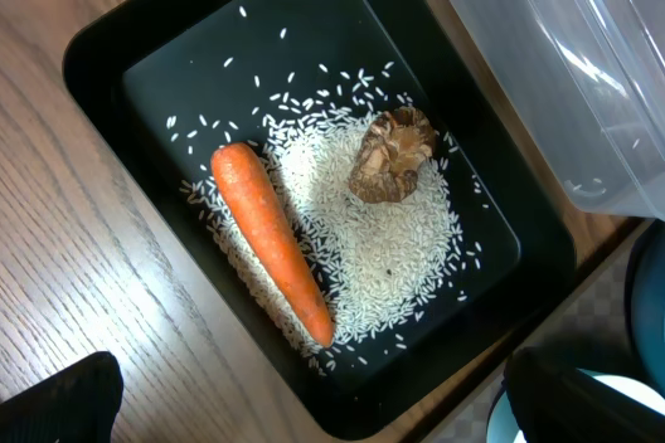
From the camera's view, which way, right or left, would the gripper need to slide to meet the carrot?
Left.
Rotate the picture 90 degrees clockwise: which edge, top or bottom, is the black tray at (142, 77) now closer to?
Top.
